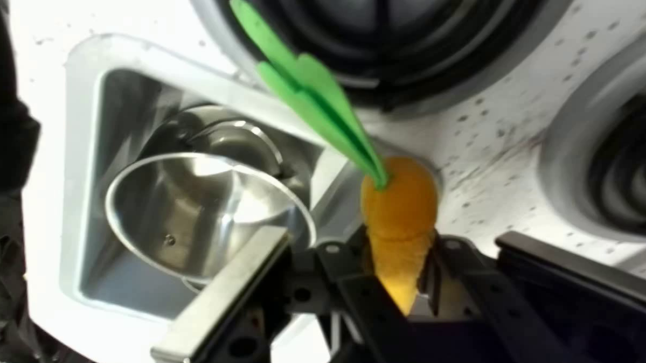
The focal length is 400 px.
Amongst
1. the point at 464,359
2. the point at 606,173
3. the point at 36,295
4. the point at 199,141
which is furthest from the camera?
the point at 36,295

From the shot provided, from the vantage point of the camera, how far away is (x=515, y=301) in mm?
94

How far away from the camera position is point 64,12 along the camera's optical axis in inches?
6.14

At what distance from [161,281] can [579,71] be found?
32.5cm

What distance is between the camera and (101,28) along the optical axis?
0.522ft

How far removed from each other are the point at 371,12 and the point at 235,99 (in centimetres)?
6.9

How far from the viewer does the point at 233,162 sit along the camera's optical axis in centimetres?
21.3

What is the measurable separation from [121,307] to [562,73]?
34.0cm

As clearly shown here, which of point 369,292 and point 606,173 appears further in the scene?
point 606,173

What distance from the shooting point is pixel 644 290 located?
0.339 ft

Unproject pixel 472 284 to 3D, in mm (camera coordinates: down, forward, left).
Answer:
(27, 103, -39)

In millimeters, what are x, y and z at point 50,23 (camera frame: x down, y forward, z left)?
(-62, 160, 108)

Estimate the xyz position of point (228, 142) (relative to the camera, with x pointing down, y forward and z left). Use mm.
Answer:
(-21, 218, 51)

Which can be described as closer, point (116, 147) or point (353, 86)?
point (353, 86)

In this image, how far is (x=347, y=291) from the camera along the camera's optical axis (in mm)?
98

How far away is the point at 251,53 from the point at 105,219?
7.11 inches

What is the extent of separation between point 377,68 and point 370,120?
0.028 metres

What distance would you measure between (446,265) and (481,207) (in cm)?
10.8

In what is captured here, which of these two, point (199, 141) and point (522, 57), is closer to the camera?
point (522, 57)

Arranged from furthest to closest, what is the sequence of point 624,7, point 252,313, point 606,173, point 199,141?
point 199,141, point 606,173, point 624,7, point 252,313

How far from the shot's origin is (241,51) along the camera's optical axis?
15.0 centimetres

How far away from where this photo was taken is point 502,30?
0.139 meters

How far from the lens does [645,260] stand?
23.8cm
